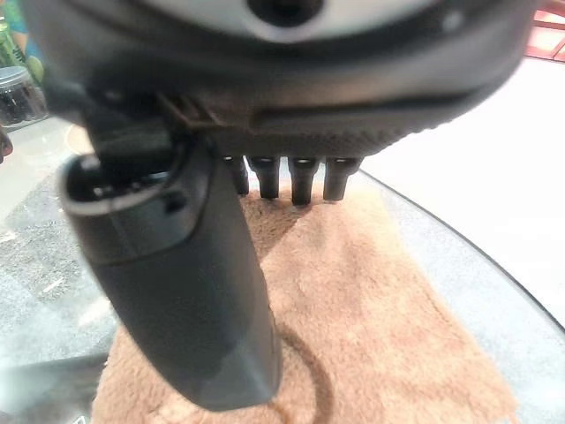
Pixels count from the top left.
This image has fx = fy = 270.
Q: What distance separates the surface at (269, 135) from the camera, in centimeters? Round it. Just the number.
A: 8
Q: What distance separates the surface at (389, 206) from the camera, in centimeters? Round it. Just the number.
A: 25
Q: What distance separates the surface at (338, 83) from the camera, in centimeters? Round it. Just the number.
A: 5
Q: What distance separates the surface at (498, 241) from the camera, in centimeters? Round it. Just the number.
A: 22
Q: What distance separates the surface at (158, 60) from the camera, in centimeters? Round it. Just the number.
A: 4
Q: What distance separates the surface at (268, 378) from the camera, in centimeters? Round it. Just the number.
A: 8
